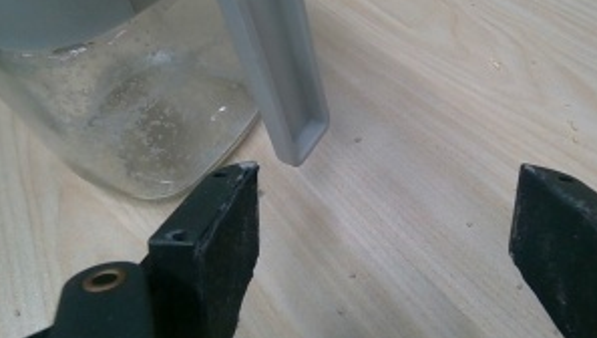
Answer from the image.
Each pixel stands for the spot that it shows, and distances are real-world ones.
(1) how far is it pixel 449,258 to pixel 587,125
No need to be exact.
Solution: It's about 8 cm.
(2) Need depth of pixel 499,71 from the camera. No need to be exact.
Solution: Around 18 cm.
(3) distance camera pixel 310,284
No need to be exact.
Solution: Roughly 14 cm.
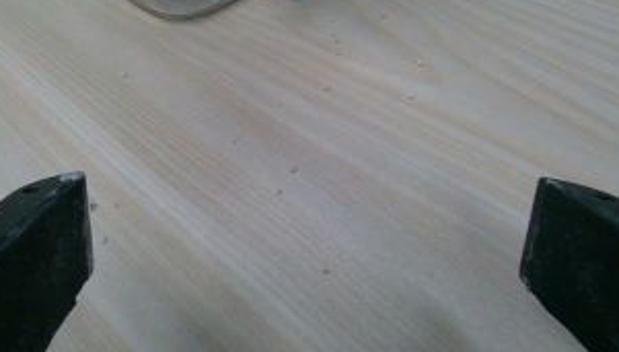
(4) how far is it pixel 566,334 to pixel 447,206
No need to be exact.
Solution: It's about 4 cm.
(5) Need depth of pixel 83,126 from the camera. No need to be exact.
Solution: Around 15 cm.
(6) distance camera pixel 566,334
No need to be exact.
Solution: Roughly 12 cm.
